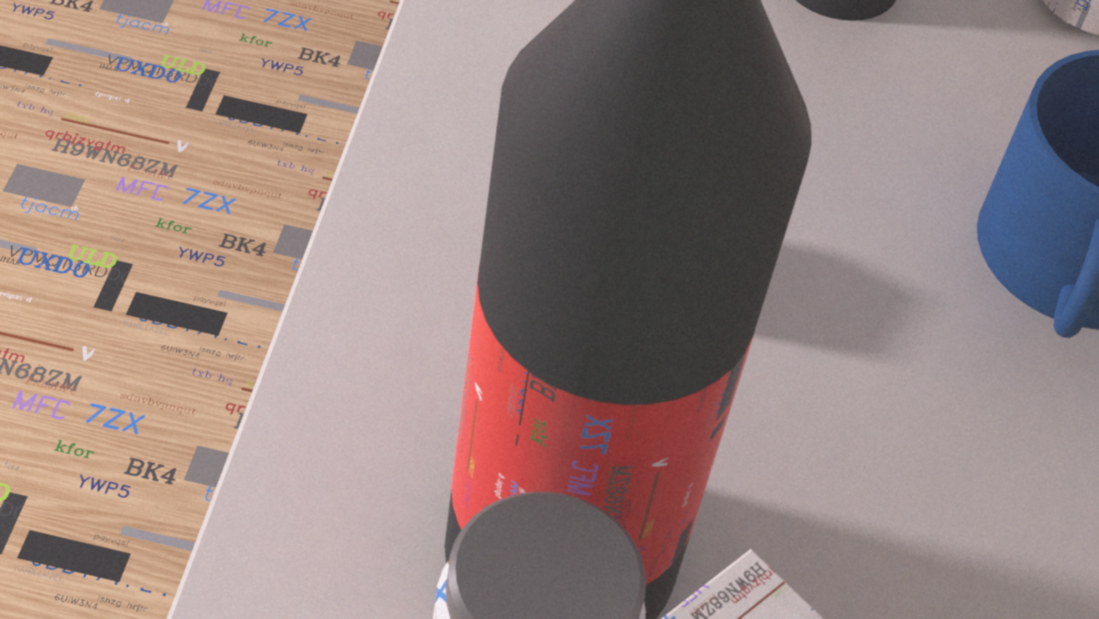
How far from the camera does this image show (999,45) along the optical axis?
35.90 inches

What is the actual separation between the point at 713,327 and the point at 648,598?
16.1 cm

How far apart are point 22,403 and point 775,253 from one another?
103.4cm

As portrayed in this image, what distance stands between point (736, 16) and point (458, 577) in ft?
0.583

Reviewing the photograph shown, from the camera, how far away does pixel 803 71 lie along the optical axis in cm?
88.6

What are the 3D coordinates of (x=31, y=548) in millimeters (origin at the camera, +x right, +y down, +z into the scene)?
(-377, 174, 1379)

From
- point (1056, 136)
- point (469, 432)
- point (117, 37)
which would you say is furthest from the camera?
point (117, 37)

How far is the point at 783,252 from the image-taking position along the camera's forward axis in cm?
81.4

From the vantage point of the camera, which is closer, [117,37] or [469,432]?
[469,432]

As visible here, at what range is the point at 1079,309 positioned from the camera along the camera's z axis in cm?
74.7

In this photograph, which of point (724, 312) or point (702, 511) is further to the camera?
point (702, 511)

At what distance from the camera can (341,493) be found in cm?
71.3

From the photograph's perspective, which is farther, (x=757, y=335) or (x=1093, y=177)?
(x=1093, y=177)

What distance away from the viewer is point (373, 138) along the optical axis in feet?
2.720

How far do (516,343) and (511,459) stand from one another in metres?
0.056

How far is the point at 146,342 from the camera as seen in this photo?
1.506 meters

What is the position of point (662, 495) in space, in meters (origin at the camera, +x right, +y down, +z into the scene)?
(0.036, 0.060, 0.608)

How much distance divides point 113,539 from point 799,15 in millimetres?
723

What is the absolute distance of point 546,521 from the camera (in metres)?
0.555

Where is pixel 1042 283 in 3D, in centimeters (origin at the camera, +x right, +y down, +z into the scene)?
(20.7, -1.1, 79.7)

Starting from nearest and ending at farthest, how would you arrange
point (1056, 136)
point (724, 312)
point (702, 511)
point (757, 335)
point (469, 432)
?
point (724, 312)
point (469, 432)
point (702, 511)
point (757, 335)
point (1056, 136)

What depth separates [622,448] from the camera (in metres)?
0.578

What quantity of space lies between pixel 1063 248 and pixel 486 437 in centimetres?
29.5
